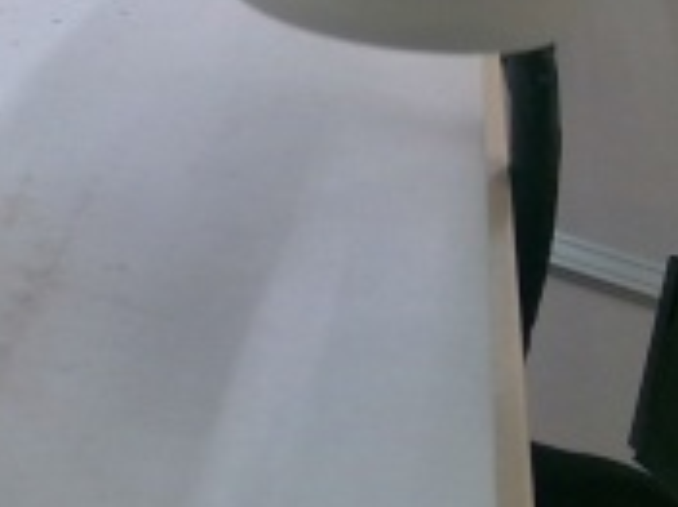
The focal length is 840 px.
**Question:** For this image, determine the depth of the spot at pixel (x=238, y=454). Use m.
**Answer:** 0.228 metres.

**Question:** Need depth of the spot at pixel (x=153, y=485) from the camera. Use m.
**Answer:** 0.214 metres.

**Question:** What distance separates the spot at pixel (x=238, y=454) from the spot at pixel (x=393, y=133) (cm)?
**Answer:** 18.2 centimetres.

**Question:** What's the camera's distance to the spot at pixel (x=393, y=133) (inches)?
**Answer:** 14.5 inches.

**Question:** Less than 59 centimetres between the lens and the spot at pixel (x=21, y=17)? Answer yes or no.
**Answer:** Yes.

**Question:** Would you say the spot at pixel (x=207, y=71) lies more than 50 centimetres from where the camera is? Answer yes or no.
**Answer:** No.

